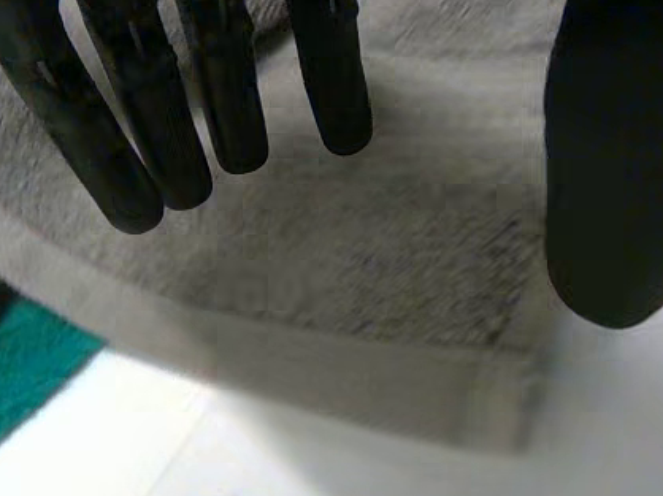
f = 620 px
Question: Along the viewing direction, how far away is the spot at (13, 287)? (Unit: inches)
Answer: 9 in

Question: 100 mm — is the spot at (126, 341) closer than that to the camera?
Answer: No

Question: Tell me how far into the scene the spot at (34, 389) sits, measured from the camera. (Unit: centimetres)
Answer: 19 cm

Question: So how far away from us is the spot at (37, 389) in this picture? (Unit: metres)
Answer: 0.19 m

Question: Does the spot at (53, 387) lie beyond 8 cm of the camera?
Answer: Yes

